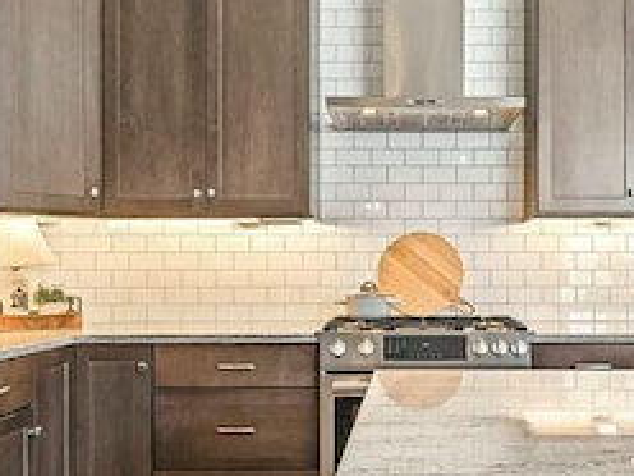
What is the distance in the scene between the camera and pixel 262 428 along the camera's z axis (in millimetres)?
4153

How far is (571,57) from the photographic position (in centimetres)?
432

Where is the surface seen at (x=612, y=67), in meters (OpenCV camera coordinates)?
(1.10, -0.64, 4.31)

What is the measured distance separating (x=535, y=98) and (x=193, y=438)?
1.78 metres

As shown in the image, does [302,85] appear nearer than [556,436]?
No

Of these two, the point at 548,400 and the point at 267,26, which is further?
the point at 267,26

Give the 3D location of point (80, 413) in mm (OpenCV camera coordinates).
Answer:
(-819, 612, 4151)

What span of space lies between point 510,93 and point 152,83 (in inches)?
55.5

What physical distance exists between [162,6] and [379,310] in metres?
1.38

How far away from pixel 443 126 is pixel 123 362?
1.54 metres

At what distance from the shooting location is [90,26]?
4392 millimetres

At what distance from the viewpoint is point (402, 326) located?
4.20 metres

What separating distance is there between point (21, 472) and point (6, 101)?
1280 millimetres

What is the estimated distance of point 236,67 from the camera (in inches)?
173

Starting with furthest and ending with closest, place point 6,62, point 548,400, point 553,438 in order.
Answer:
1. point 6,62
2. point 548,400
3. point 553,438

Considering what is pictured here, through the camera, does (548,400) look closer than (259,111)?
Yes

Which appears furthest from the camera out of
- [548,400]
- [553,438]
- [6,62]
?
[6,62]

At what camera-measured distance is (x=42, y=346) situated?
3808 mm

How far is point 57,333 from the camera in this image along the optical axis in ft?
13.7

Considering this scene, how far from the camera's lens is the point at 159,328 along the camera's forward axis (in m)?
4.57

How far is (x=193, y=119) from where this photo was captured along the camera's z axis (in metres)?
4.40

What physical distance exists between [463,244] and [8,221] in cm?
175

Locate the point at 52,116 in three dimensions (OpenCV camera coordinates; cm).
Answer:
(-93, -43, 427)
